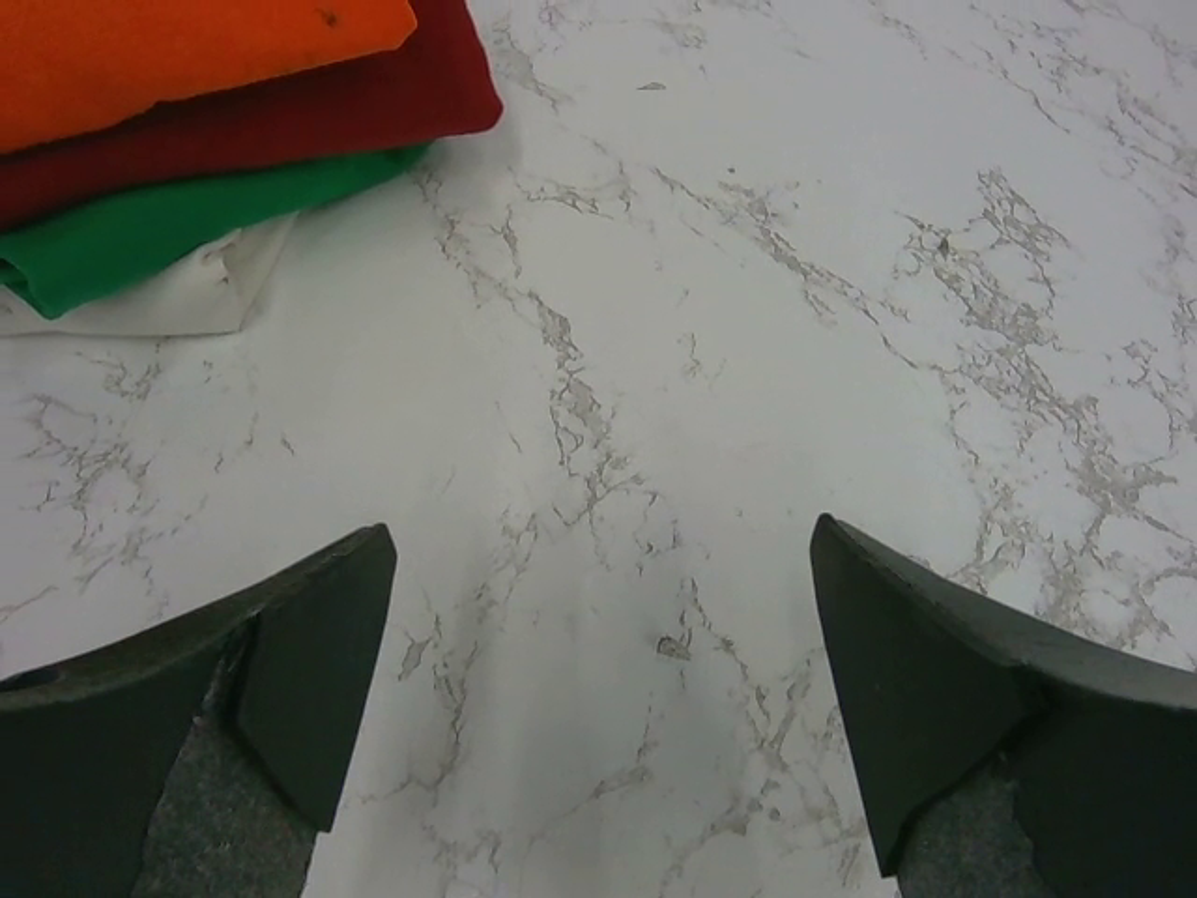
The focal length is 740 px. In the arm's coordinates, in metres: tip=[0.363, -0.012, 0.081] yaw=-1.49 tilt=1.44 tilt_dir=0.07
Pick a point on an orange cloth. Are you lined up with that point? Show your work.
Orange cloth: pixel (88, 64)
Going straight down, the gripper lands at: (599, 646)
Gap right in the picture ≈ -0.131 m
Gap up in the picture ≈ 0.120 m
Picture right, in the arm's axes = (cos(yaw), sin(yaw)) = (cos(-1.49), sin(-1.49)) = (0.081, -0.997)
Picture up, in the arm's axes = (-sin(yaw), cos(yaw)) = (0.997, 0.081)
Move = gap right * picture right + gap up * picture up = -0.131 * (0.081, -0.997) + 0.120 * (0.997, 0.081) = (0.109, 0.140) m
Goal = tip + move = (0.363, -0.012) + (0.109, 0.140) = (0.472, 0.128) m
Length of the move = sqrt(0.109^2 + 0.140^2) = 0.177 m
Lined up (within 0.02 m)? 0.177 >= 0.02, so no
